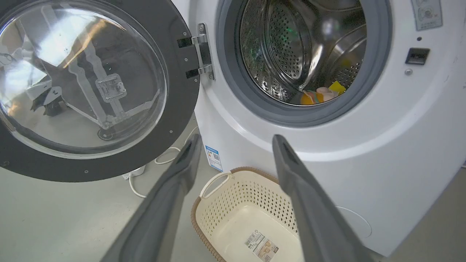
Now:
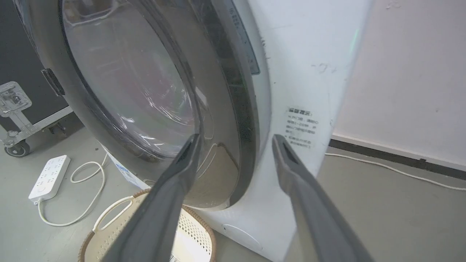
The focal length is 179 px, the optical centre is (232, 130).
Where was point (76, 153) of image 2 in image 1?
hidden
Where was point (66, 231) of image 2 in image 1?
hidden
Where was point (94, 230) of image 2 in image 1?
[200, 196]
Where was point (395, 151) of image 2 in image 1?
out of view
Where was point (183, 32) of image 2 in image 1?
out of view
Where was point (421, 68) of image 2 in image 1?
out of view
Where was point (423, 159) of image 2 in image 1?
out of view
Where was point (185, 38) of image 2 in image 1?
out of view
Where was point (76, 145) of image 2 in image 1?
hidden
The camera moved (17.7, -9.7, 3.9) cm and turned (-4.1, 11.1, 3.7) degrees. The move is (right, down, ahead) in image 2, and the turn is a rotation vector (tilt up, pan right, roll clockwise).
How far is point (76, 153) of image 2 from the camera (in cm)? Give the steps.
In image 1: hidden, so can't triangulate
Depth by eye ≈ 90.2 cm
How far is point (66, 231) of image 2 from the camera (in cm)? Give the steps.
In image 1: hidden, so can't triangulate
Depth by eye ≈ 58.0 cm
